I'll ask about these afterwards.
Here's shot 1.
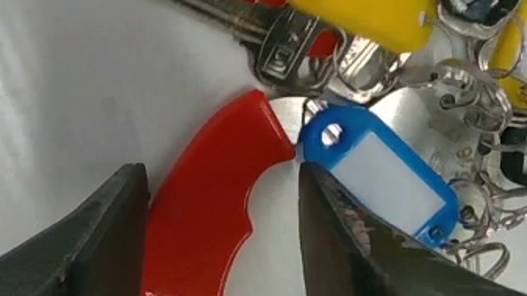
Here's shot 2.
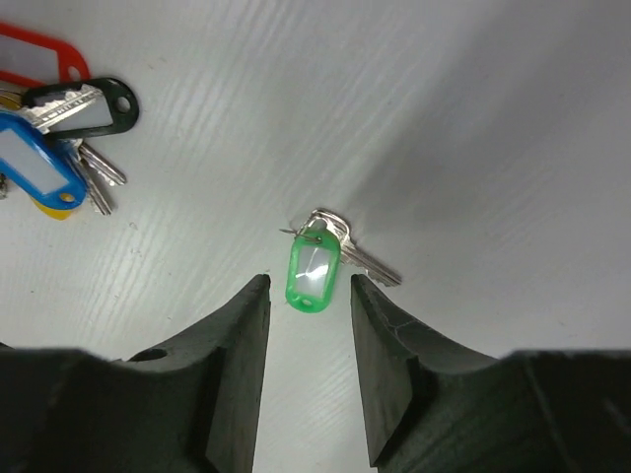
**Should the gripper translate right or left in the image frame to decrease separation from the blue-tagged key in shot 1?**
right

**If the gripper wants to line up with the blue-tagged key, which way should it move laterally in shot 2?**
left

